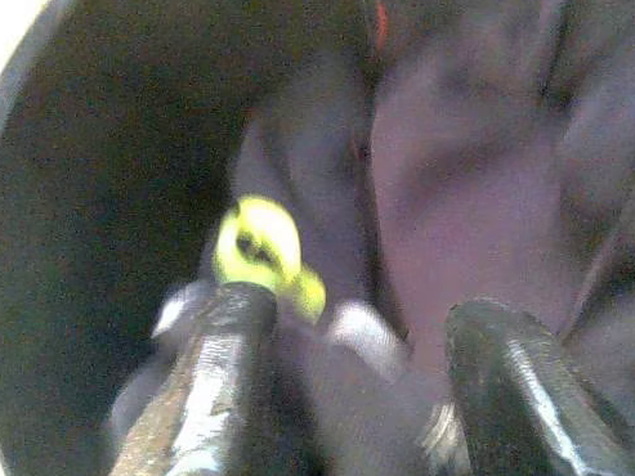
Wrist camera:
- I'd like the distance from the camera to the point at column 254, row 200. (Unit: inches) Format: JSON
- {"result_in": 8.9}
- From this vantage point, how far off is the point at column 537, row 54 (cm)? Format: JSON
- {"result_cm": 17.3}
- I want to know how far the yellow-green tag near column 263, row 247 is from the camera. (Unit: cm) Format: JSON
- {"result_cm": 21.5}
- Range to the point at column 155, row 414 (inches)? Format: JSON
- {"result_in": 2.5}
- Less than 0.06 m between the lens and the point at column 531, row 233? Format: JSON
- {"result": false}
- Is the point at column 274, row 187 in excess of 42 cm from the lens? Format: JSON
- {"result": false}
